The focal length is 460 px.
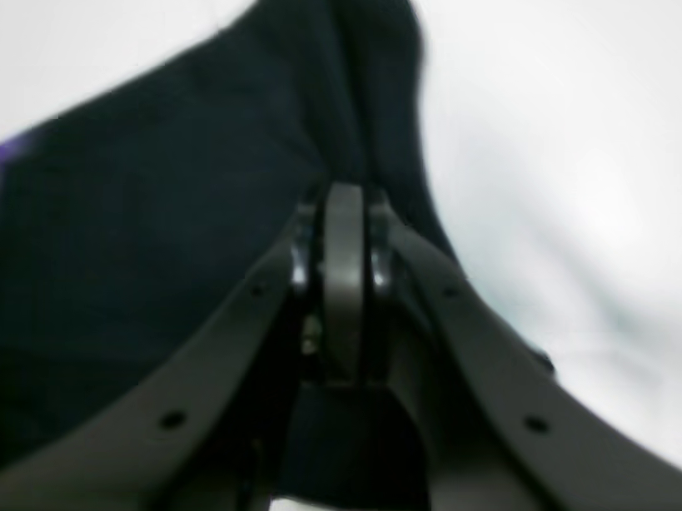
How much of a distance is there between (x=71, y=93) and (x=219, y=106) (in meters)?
0.093

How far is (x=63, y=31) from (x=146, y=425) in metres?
0.236

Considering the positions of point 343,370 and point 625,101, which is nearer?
point 343,370

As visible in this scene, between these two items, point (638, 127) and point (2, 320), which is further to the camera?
point (2, 320)

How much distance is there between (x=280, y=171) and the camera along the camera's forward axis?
6.81 inches

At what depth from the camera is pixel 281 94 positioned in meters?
0.172

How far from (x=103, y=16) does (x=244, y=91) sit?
95 mm

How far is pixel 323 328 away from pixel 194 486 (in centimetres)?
4.6

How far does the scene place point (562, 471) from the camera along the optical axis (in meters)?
0.050

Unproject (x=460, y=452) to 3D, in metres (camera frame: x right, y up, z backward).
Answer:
(0.018, -0.030, -0.068)

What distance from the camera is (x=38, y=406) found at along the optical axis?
19.9cm

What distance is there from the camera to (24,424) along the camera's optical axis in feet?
0.657

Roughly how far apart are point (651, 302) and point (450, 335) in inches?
4.47

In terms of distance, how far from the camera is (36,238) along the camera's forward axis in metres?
0.206

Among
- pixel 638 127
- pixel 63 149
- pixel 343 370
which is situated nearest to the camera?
pixel 343 370

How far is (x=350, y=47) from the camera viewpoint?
0.162 m

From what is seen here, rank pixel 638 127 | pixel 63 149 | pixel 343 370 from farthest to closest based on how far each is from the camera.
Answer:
1. pixel 63 149
2. pixel 638 127
3. pixel 343 370

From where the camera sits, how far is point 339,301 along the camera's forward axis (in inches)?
3.67

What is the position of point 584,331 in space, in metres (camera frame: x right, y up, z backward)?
(0.084, -0.026, -0.154)

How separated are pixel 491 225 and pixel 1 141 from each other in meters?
0.239

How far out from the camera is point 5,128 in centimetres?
23.5

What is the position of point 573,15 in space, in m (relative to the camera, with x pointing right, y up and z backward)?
(0.080, 0.082, -0.154)
